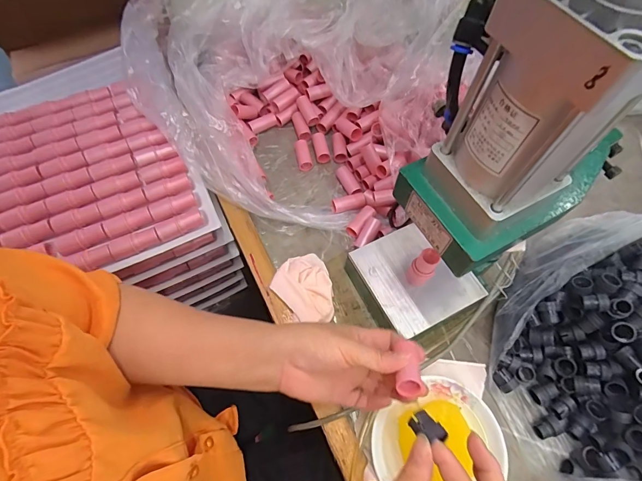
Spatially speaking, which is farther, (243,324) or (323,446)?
(323,446)

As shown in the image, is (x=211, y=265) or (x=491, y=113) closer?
(x=491, y=113)

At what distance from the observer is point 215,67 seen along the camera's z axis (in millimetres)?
560

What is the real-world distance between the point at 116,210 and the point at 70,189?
0.07 metres

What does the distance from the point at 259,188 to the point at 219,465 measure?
325mm

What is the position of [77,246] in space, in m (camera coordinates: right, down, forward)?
(-0.301, 0.008, 0.456)

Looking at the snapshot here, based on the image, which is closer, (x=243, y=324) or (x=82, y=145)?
(x=243, y=324)

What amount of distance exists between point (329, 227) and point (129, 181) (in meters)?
0.27

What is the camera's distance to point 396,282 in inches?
16.96

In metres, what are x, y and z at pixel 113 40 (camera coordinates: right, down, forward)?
(-0.655, -0.634, 1.164)

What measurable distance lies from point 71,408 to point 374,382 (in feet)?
0.79

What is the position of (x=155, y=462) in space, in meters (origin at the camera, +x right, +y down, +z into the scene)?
(-0.115, 0.154, 0.256)

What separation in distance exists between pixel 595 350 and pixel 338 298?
296 mm

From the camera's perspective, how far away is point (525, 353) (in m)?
0.43

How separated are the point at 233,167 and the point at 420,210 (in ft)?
0.99

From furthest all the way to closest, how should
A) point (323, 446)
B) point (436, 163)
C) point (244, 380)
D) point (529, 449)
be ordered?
1. point (323, 446)
2. point (529, 449)
3. point (244, 380)
4. point (436, 163)

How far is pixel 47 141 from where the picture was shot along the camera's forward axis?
505 mm

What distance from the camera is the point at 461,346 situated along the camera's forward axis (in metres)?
0.45

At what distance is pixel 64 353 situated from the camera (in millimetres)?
239

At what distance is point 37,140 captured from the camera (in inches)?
19.92

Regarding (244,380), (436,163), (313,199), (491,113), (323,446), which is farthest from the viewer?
(313,199)

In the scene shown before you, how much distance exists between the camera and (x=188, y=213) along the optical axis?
0.48 metres

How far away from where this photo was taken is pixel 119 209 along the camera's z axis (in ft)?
1.54
